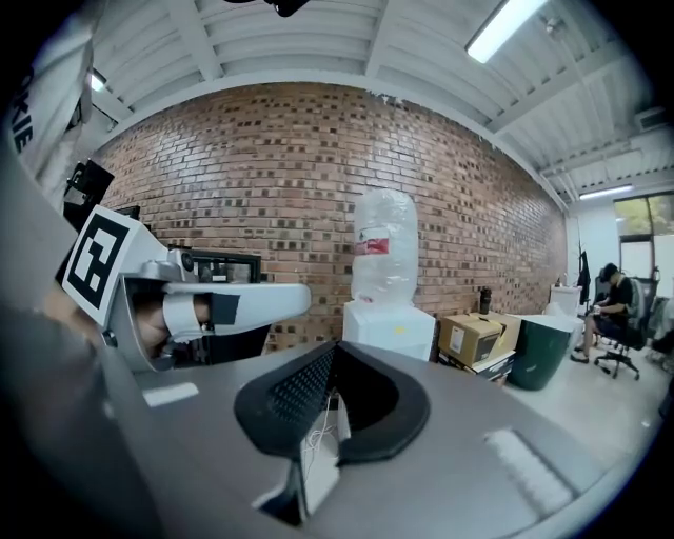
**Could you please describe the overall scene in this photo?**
This is a wide fisheye view of an indoor workspace with a brick wall and a white beamed ceiling. A gripper with dark jaws is in the foreground, and a hand in a device with a black-and-white square marker is on the left. Beyond them are a water dispenser, some cardboard boxes, a dark green bin and a person seated on an office chair.

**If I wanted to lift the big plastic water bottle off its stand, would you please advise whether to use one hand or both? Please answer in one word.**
Both

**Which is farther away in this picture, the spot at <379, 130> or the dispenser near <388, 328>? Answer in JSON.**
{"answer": "spot at <379, 130>"}

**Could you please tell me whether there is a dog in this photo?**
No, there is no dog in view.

